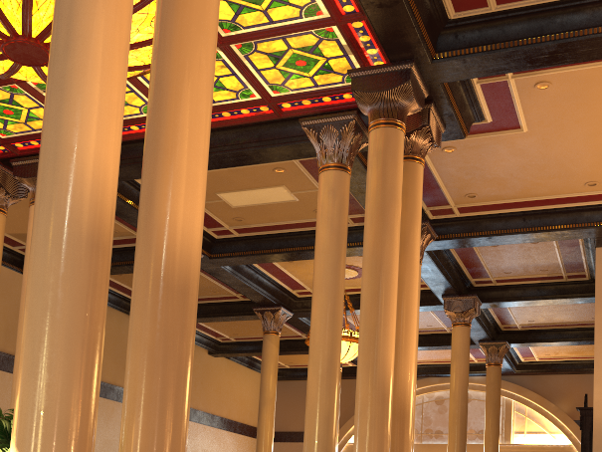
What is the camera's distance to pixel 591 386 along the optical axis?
23.5 metres

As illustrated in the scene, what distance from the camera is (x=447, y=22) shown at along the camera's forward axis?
28.6 feet

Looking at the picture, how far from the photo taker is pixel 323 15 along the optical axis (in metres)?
8.72

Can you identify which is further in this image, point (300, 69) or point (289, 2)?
point (300, 69)

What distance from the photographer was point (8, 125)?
442 inches

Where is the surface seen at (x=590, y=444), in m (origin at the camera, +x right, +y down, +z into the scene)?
(4.41, 3.23, 12.66)

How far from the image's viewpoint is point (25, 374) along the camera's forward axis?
3593 millimetres

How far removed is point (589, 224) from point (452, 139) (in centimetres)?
363

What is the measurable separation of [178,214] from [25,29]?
13.7ft

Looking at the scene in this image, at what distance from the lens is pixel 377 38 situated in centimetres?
893

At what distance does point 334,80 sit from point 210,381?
48.2 feet

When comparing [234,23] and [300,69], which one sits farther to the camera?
[300,69]

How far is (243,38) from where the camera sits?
908cm

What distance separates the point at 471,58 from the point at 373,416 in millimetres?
3507

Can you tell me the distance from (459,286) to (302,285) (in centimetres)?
308

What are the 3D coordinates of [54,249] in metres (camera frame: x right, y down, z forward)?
(-1.05, 0.10, 3.74)

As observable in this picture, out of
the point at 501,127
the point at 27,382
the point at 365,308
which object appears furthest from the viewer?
the point at 501,127

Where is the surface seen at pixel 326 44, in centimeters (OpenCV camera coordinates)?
(23, -175, 918)

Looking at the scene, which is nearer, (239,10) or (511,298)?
(239,10)

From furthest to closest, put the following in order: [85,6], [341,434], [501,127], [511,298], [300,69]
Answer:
[341,434] > [511,298] > [501,127] > [300,69] > [85,6]

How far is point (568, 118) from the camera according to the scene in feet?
34.3

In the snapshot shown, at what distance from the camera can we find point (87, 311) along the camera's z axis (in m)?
3.70

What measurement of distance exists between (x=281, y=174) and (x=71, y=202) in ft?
28.1
